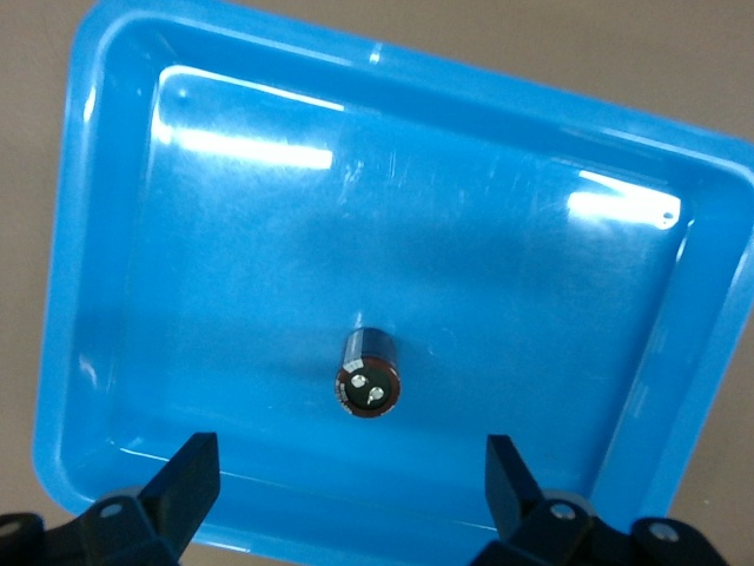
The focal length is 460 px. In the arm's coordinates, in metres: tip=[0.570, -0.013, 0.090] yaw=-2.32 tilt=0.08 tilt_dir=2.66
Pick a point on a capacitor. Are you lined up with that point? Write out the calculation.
Capacitor: at (369, 375)
Going straight down, the gripper lands at: (356, 407)
Offset right in the image ≈ 0.006 m
Offset up in the image ≈ 0.015 m
Image right, in the arm's axes = (cos(yaw), sin(yaw)) = (cos(-2.32), sin(-2.32)) = (-0.681, -0.732)
Image up, in the arm's axes = (-sin(yaw), cos(yaw)) = (0.732, -0.681)
Move = offset right × image right + offset up × image up = 0.006 × (-0.681, -0.732) + 0.015 × (0.732, -0.681) = (0.007, -0.015) m
Goal = tip + move = (0.570, -0.013) + (0.007, -0.015) = (0.577, -0.028) m
Length of the move = √(0.007² + (-0.015)²) = 0.017 m
Lined up (within 0.02 m)? 0.017 < 0.02, so yes
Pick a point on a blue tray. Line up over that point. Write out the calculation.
Blue tray: at (106, 236)
Going straight down, the gripper lands at: (356, 407)
Offset right in the image ≈ -0.122 m
Offset up in the image ≈ 0.079 m
Image right, in the arm's axes = (cos(yaw), sin(yaw)) = (cos(-2.32), sin(-2.32)) = (-0.681, -0.732)
Image up, in the arm's axes = (-sin(yaw), cos(yaw)) = (0.732, -0.681)
Move = offset right × image right + offset up × image up = -0.122 × (-0.681, -0.732) + 0.079 × (0.732, -0.681) = (0.141, 0.036) m
Goal = tip + move = (0.570, -0.013) + (0.141, 0.036) = (0.711, 0.023) m
Length of the move = √(0.141² + 0.036²) = 0.146 m
Already lined up (within 0.02 m)? 0.146 ≥ 0.02, so no
